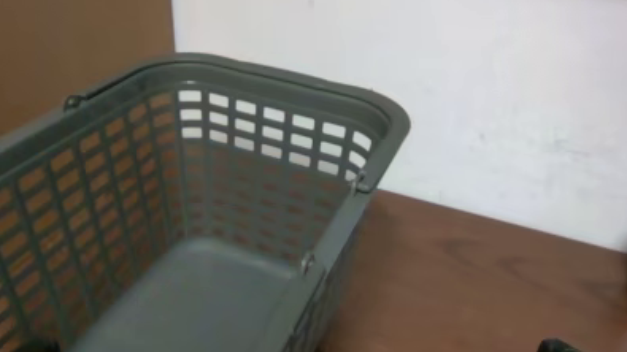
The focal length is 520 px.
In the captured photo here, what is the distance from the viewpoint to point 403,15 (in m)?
0.73

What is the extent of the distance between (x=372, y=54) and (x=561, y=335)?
1.496 ft

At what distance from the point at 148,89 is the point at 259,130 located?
129 millimetres

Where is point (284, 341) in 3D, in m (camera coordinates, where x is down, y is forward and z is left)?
(0.086, 0.266, 0.015)

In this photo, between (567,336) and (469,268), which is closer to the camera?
(567,336)

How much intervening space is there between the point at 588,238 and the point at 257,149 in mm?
532

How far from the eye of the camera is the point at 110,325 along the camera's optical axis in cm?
56.2

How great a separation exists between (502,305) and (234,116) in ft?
1.38

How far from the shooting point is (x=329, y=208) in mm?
586

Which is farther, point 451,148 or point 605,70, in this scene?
point 451,148

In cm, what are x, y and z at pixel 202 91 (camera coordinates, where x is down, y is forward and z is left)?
(-9.5, 57.6, 12.5)

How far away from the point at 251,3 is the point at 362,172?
501mm

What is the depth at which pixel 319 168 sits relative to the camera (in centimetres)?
57.1

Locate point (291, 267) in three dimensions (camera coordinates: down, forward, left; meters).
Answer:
(0.115, 0.650, 0.029)

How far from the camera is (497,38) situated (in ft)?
2.31

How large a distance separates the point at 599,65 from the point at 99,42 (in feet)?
2.18

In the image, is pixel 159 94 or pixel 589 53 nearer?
pixel 159 94

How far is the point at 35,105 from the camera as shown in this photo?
24.40 inches

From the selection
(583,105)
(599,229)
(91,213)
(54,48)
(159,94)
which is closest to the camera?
(91,213)

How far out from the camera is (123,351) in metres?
0.54

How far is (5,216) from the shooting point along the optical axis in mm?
410

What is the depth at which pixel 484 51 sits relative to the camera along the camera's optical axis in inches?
28.22

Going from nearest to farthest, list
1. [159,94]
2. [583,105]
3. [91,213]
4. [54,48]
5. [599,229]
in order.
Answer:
[91,213] → [159,94] → [54,48] → [583,105] → [599,229]
